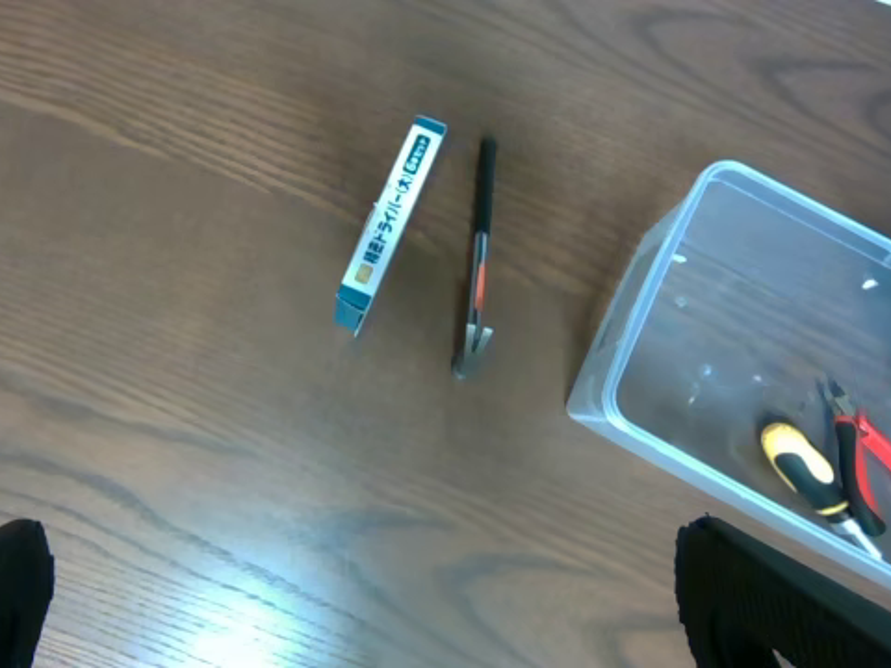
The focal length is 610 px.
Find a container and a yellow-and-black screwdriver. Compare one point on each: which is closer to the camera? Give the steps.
Container: pixel (771, 299), depth ~ 46.0 cm
Yellow-and-black screwdriver: pixel (799, 462), depth ~ 41.0 cm
Compare the depths: 41.0 < 46.0
Closer: yellow-and-black screwdriver
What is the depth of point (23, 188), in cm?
44.0
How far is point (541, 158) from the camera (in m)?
0.471
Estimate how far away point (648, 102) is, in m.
0.486
